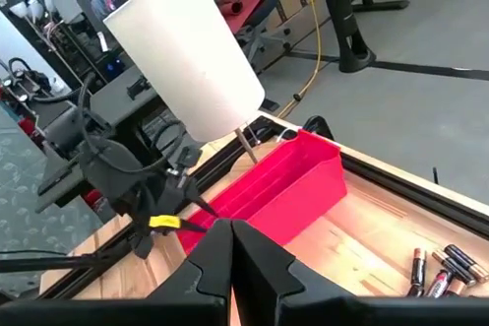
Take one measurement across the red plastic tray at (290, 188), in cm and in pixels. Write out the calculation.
Real span: about 13.1 cm
Opposite edges: (262, 160), (311, 222)
Apparent span = sqrt((311 - 262)^2 + (222 - 160)^2) = 79 px
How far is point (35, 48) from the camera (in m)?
2.734
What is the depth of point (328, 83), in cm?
254.8
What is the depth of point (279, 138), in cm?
73.0
